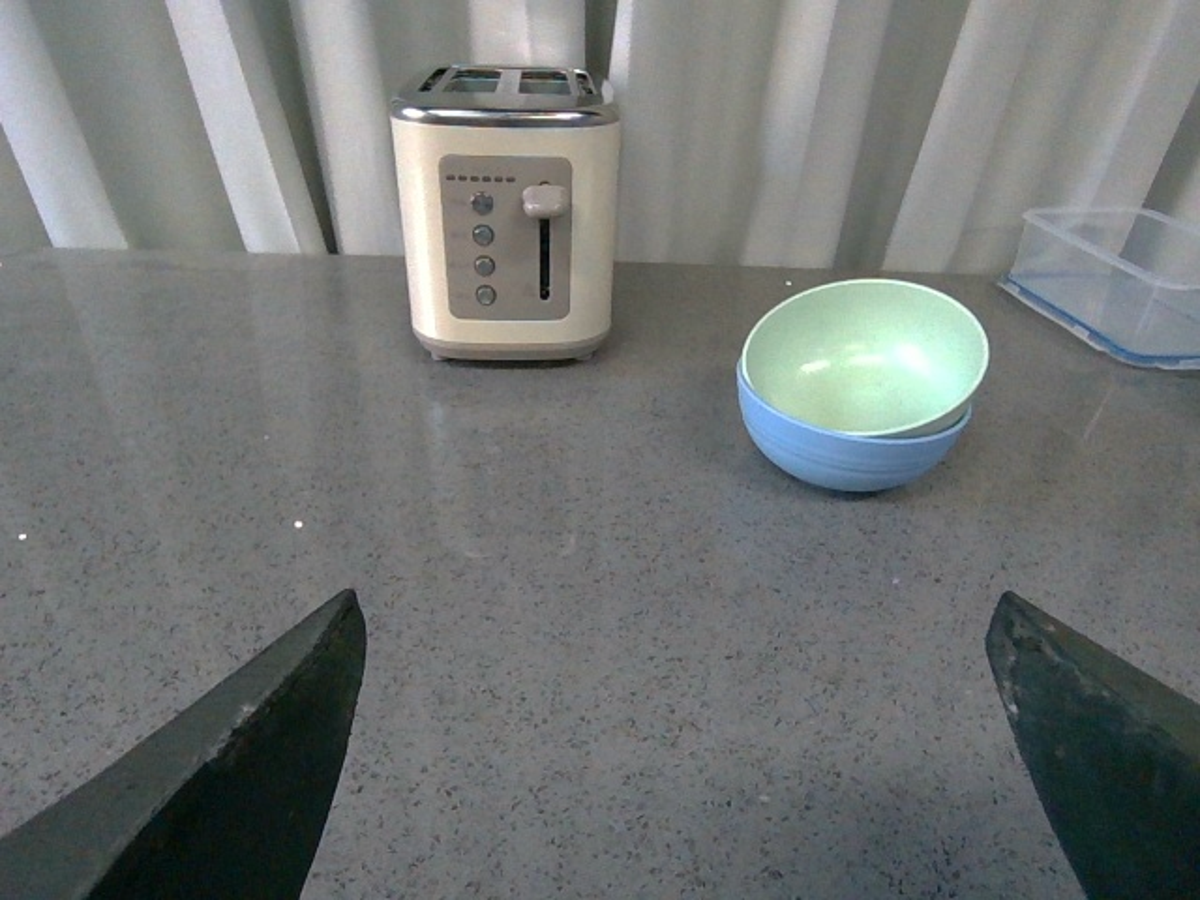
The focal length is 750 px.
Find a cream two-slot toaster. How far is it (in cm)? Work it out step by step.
Pixel: (507, 149)
Edges: (402, 212), (614, 212)
Size in the image = 614 - 402 = 212 px
True size ≈ 14.0 cm
Depth = focal length * true size / size in the image = 750 * 14.0 / 212 = 49.5 cm
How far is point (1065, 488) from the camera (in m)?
0.456
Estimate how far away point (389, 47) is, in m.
0.665
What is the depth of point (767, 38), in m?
0.672
